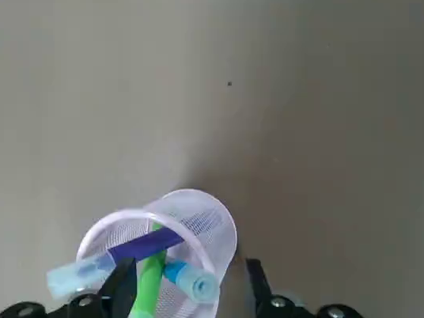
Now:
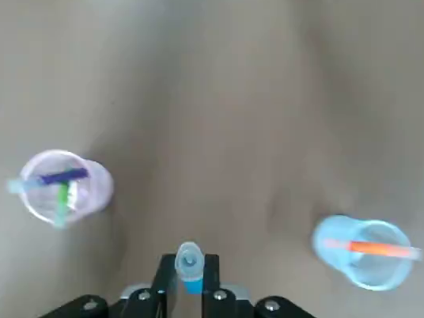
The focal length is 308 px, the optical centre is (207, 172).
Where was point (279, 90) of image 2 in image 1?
out of view
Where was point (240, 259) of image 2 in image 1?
out of view
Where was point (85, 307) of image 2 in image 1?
on the gripper
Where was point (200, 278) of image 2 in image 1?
moved
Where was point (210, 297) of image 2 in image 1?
on the gripper
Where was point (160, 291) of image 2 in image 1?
on the gripper
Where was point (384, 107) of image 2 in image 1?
out of view
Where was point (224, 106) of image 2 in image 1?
out of view
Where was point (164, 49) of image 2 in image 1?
out of view
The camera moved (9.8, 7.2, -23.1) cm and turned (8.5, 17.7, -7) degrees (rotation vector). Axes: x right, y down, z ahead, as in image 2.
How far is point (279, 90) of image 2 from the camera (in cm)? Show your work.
In image 1: out of view, so can't triangulate
Depth ≈ 50.0 cm
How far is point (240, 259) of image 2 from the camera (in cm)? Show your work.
In image 1: out of view, so can't triangulate
Depth ≈ 48.3 cm
